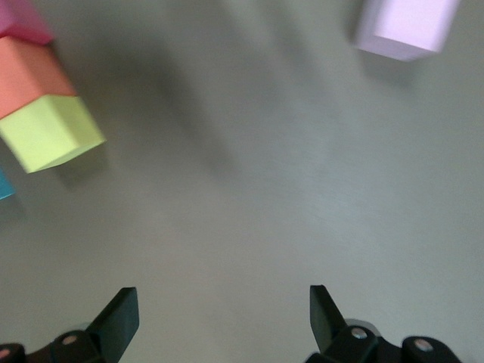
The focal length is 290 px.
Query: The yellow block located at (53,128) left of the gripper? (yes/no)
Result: yes
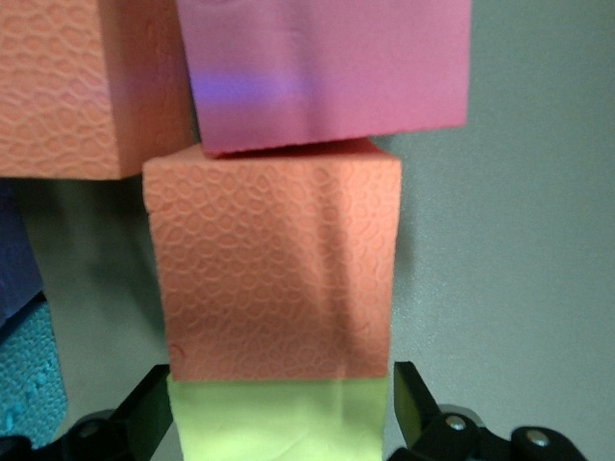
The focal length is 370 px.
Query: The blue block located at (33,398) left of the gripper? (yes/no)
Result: yes
